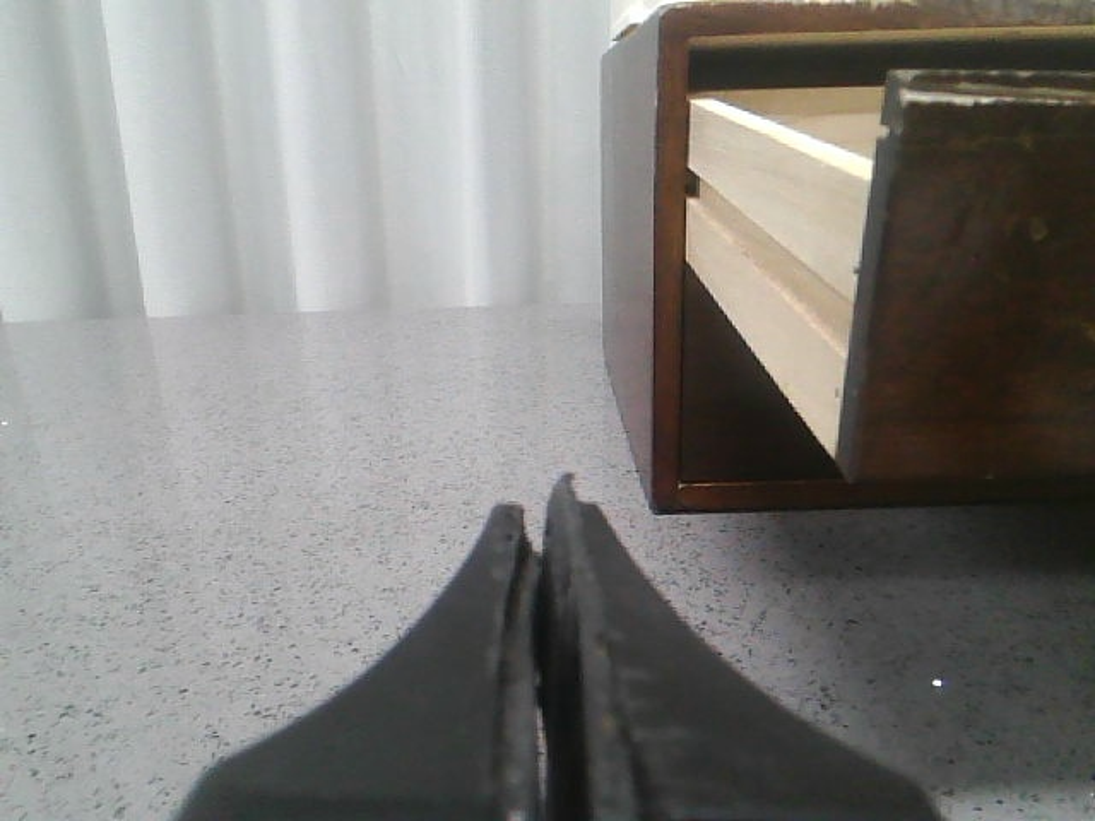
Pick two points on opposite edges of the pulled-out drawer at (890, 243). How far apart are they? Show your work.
Actual span ≈ 7.9 cm
Opposite edges: (890, 74), (890, 479)
Apparent span = 479 - 74 = 405 px
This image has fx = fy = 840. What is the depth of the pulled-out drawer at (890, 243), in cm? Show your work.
Depth = focal length × actual span / apparent span = 840 × 7.9 / 405 = 16.4 cm
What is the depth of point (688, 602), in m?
0.310
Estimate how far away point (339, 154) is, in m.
0.762
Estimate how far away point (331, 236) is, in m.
0.786
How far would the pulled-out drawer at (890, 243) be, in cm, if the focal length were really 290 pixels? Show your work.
Depth = focal length × actual span / apparent span = 290 × 7.9 / 405 = 5.7 cm
